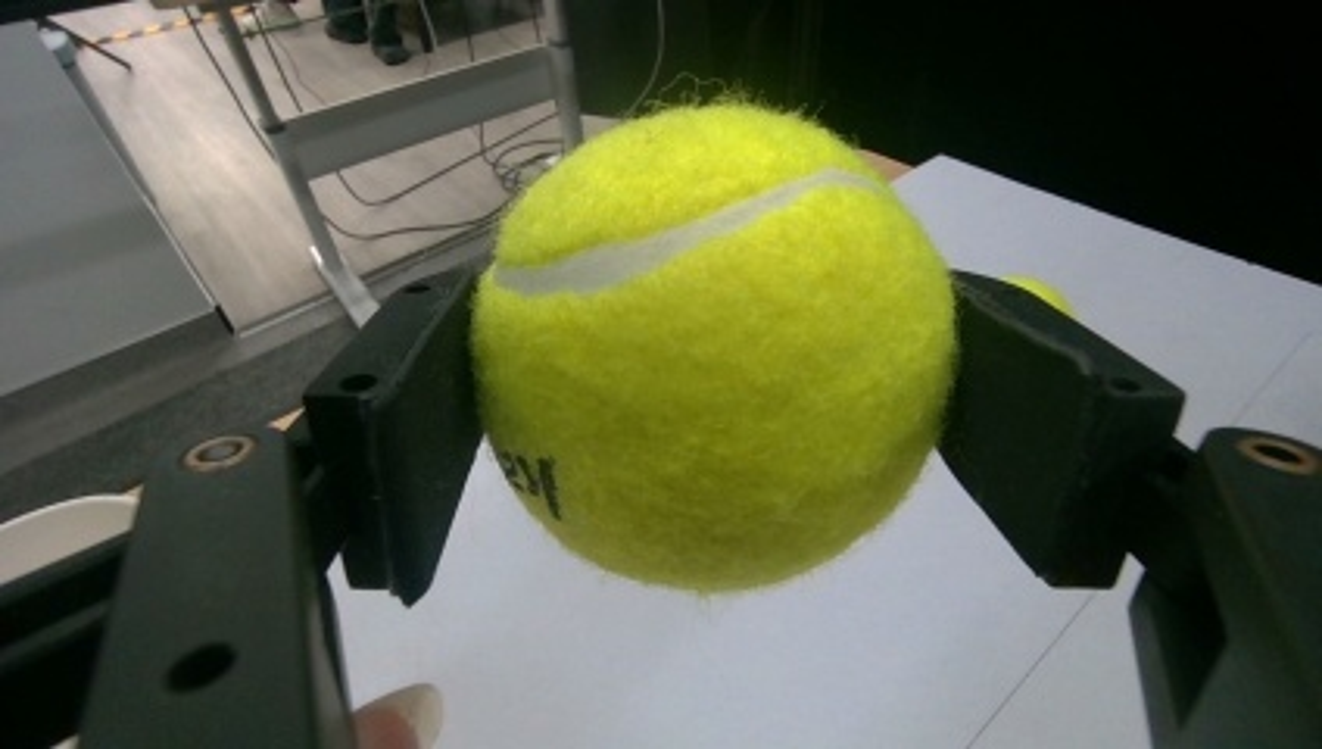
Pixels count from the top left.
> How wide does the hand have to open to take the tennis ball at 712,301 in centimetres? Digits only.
6.8
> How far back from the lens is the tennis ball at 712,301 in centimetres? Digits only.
7.9
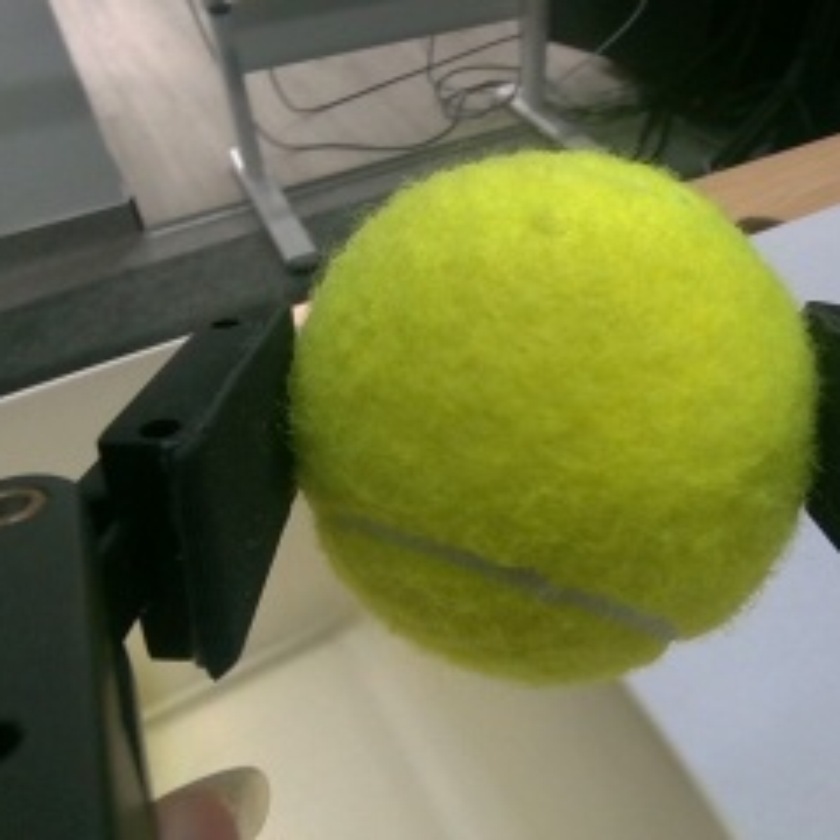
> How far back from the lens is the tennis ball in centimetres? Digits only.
8.5
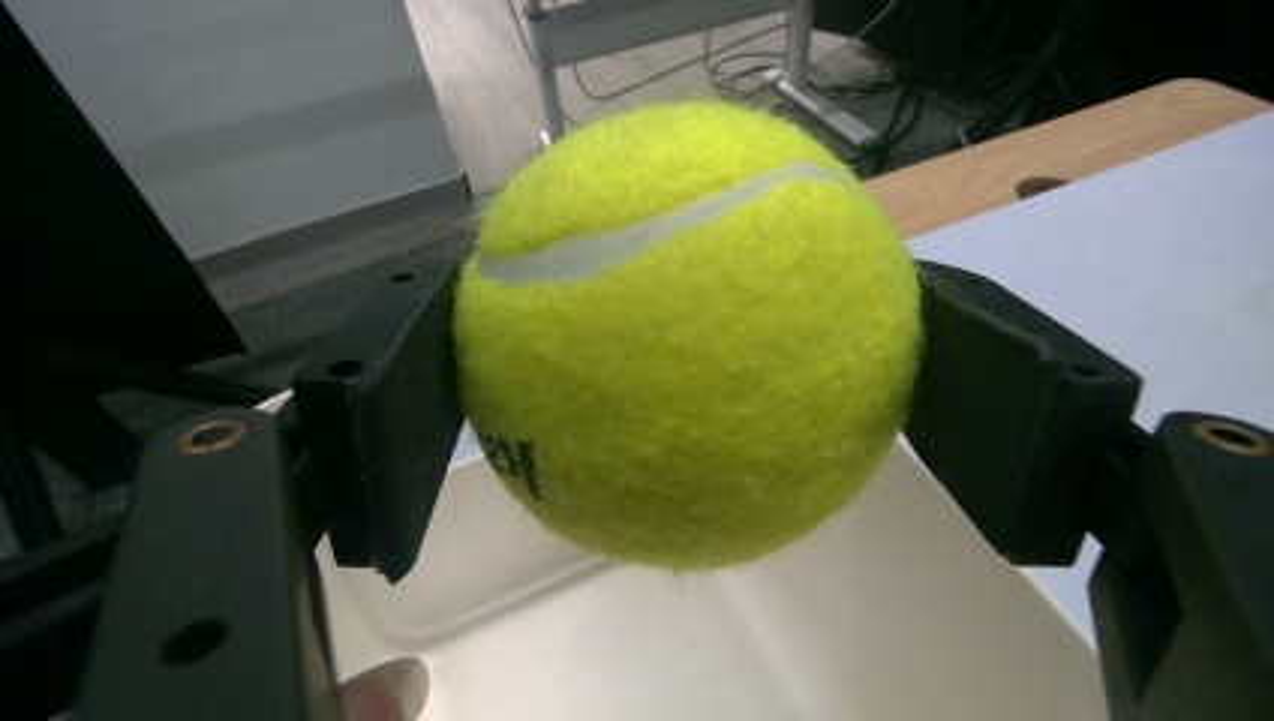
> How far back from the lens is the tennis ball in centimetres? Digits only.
8.0
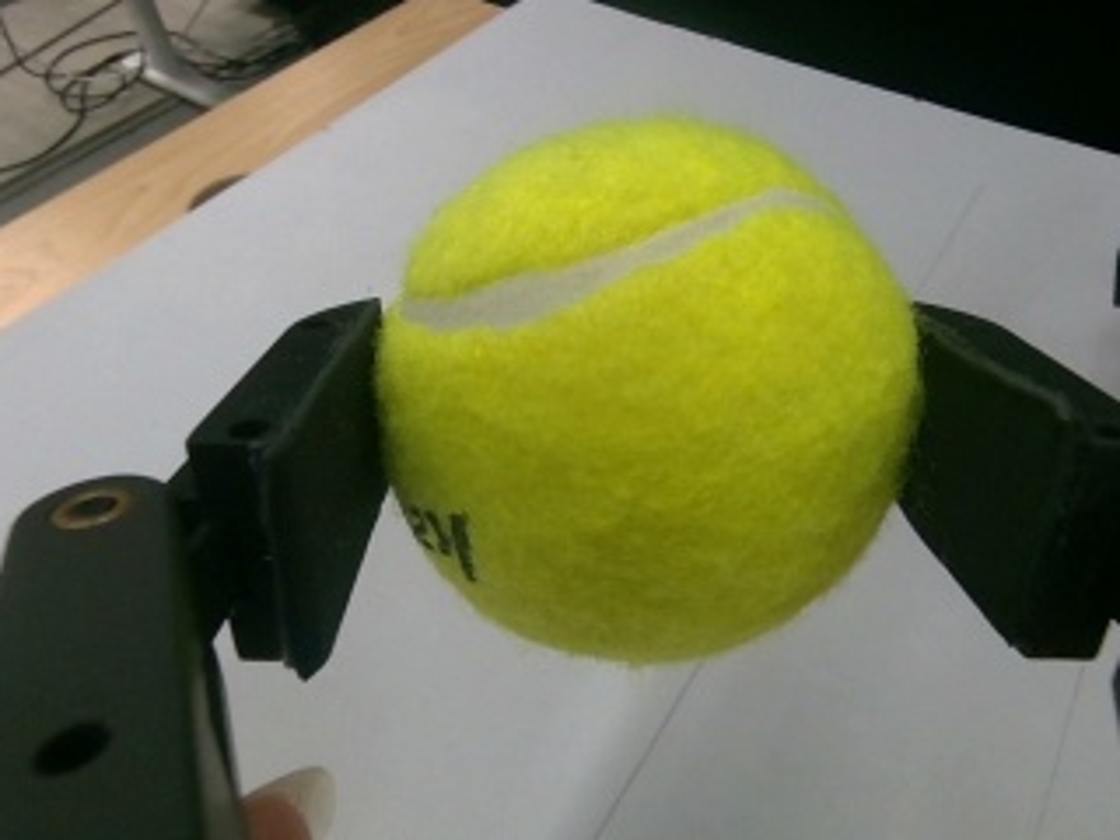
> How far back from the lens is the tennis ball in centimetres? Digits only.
8.0
